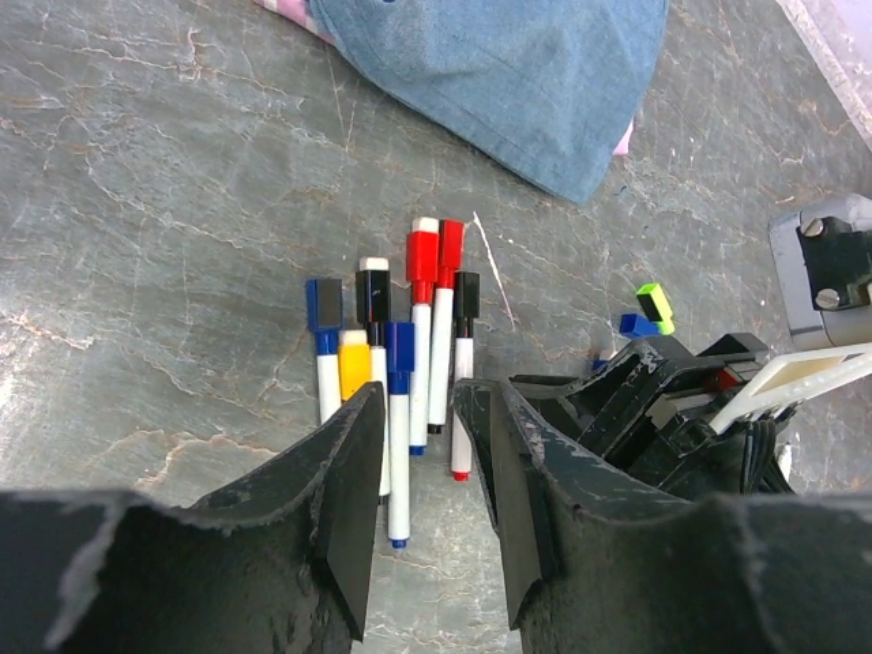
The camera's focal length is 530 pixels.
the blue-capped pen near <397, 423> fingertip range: 101 millimetres
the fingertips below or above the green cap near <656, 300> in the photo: below
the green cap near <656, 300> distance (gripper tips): 239 millimetres
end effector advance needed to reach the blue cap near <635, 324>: 130 millimetres
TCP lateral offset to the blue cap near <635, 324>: right by 122 millimetres
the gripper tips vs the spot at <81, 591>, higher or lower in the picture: higher
